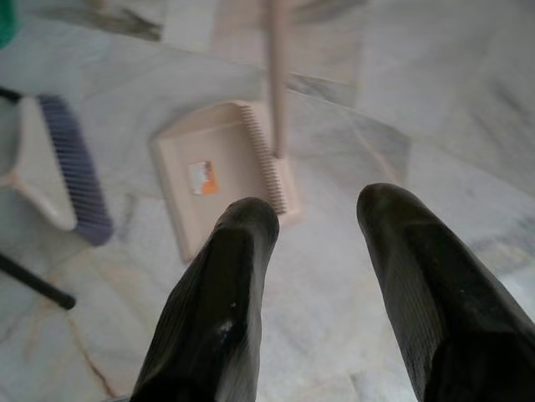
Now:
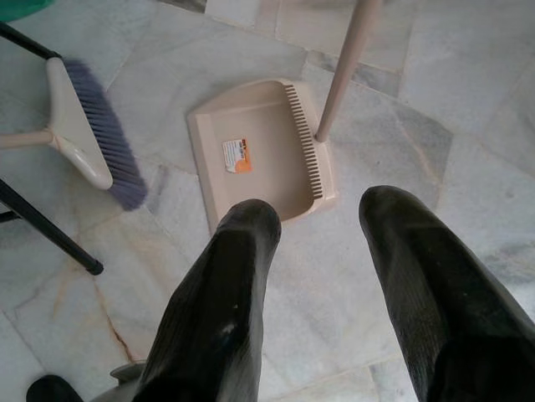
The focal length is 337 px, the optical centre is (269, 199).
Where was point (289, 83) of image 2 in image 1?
[245, 104]
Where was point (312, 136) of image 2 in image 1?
[271, 154]
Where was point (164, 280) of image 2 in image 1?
[138, 308]
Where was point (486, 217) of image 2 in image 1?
[450, 216]
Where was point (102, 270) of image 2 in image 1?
[74, 304]
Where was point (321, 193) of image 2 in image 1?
[285, 209]
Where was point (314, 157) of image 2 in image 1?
[275, 174]
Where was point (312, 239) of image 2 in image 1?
[282, 253]
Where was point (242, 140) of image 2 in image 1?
[206, 162]
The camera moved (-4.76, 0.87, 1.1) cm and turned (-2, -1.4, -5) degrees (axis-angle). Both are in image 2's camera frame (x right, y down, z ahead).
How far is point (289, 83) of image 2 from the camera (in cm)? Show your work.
Match in image 1: (245, 104)
Lens distortion: small
Without the rotation = (245, 104) rotated by (2, 1.4, 5) degrees = (262, 90)
Shift in x = 262 - 289 = -27 px
Pixels from centre = 262 - 269 = -7 px
Depth = (focal length · move right - pixels from centre · move ahead) / shift = (337 · (-4.76) - (-7) · 1.1) / (-27) = (-1604.12 - (-7.7)) / (-27) = -1596.42 / (-27) = 59.1 cm
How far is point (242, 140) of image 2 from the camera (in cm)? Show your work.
Match in image 1: (206, 162)
Lens distortion: small
Without the rotation = (206, 162) rotated by (2, 1.4, 5) degrees = (218, 145)
Shift in x = 218 - 242 = -24 px
Pixels from centre = 218 - 269 = -51 px
Depth = (focal length · move right - pixels from centre · move ahead) / shift = (337 · (-4.76) - (-51) · 1.1) / (-24) = (-1604.12 - (-56.1)) / (-24) = -1548.02 / (-24) = 64.5 cm
